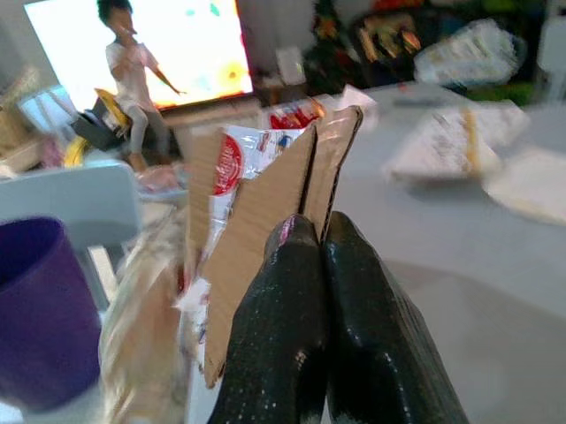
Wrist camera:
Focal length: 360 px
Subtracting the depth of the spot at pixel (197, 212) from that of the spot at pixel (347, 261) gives -14 centimetres.
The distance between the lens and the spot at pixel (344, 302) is 6 centimetres.
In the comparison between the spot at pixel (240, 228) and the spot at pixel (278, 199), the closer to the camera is the spot at pixel (278, 199).
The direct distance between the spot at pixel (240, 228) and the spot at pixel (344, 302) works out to 10 centimetres.
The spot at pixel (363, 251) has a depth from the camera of 7 centimetres.
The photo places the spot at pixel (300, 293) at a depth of 6 centimetres.
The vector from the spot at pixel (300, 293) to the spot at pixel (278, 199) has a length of 7 centimetres.
